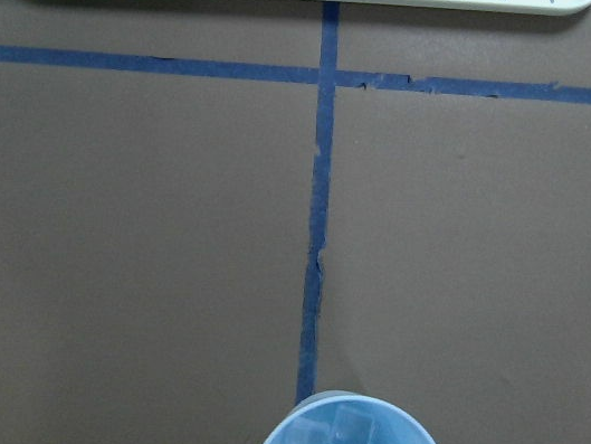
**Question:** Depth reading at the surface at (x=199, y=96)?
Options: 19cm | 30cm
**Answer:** 30cm

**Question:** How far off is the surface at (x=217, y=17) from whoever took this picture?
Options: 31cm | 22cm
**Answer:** 31cm

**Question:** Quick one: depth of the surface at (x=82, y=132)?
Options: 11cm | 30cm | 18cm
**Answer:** 30cm

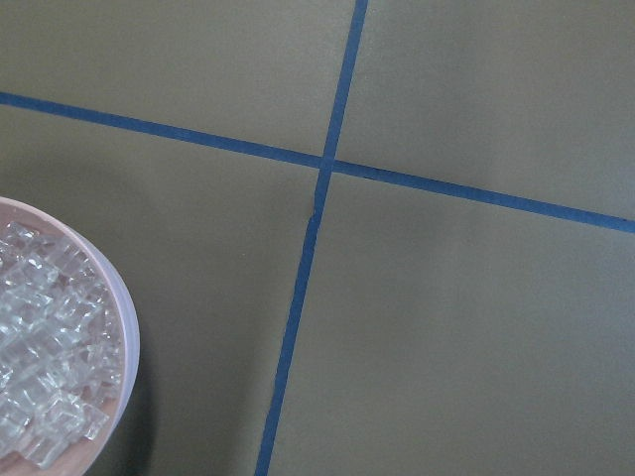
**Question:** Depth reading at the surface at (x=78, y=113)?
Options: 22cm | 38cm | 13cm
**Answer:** 38cm

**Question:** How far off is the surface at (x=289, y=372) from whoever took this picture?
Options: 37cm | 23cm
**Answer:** 37cm

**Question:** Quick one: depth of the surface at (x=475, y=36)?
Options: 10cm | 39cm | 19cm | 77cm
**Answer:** 39cm

